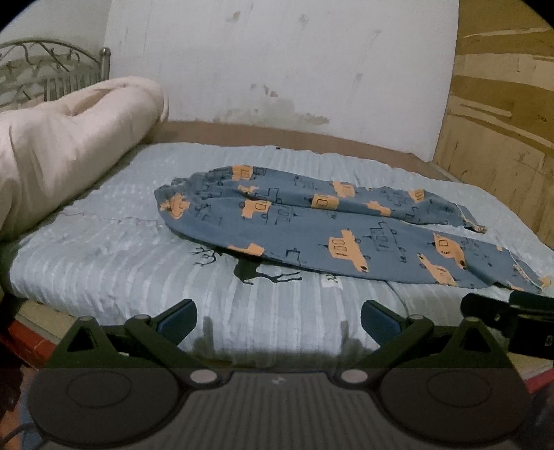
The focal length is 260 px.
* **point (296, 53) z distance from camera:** 119.6cm
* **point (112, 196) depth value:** 39.1cm
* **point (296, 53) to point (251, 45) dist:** 26.6cm
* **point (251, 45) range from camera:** 117.7cm
